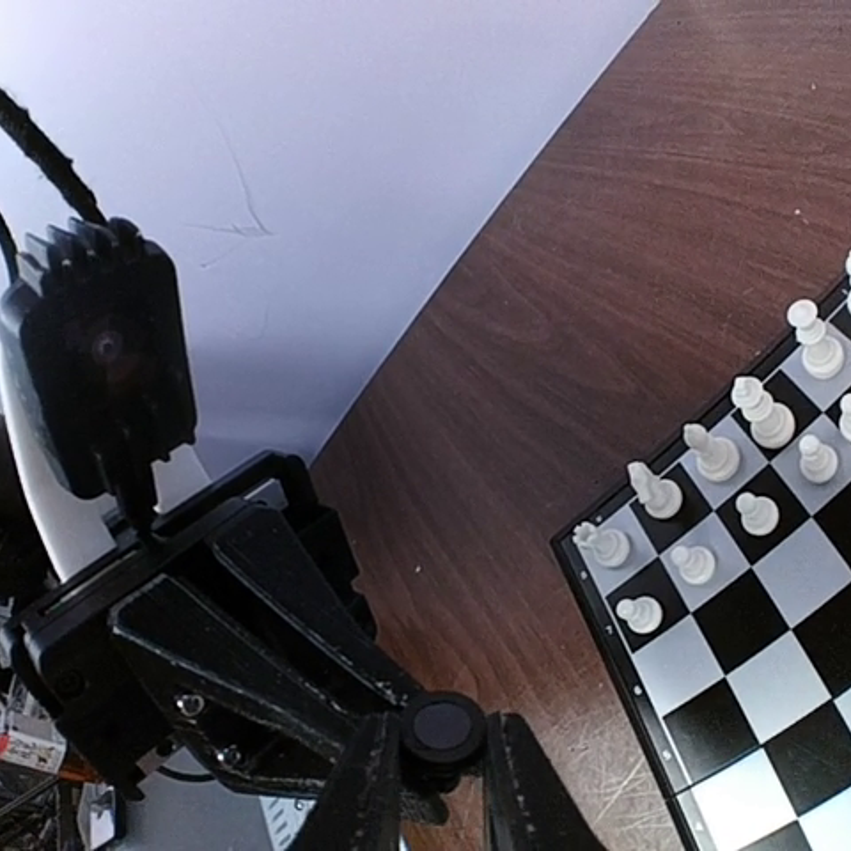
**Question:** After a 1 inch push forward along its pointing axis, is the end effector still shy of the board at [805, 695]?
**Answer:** yes

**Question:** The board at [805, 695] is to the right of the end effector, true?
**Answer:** yes

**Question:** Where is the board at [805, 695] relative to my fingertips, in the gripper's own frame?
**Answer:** right 131 mm, down 73 mm and forward 57 mm

